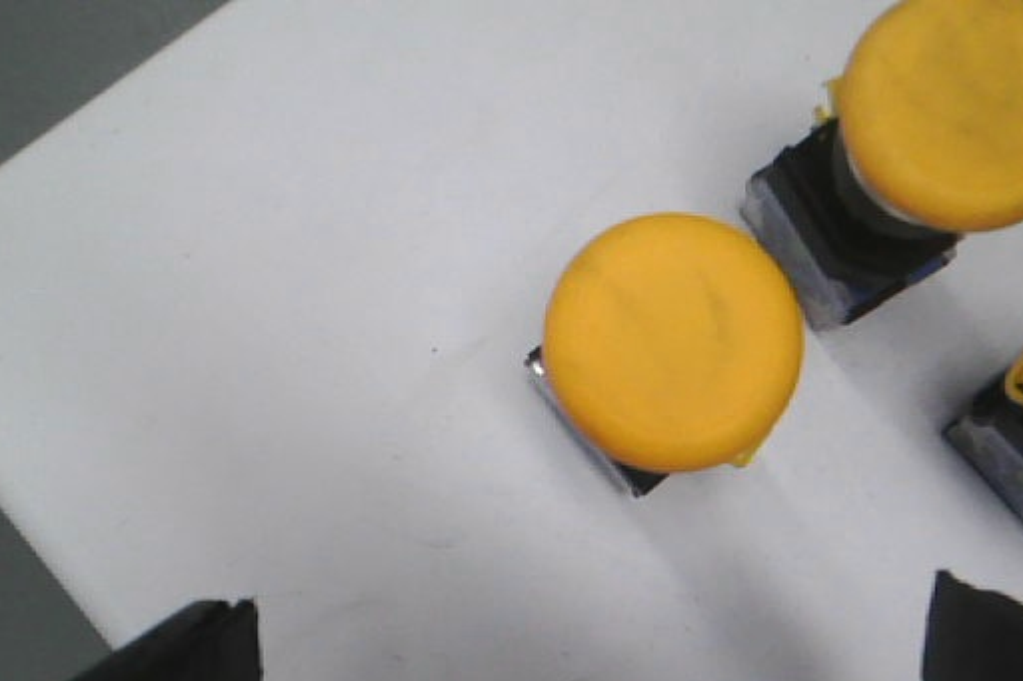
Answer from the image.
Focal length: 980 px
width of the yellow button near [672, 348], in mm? Something like 37 mm.
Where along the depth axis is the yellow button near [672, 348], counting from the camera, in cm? The camera is 14.0 cm from the yellow button near [672, 348].
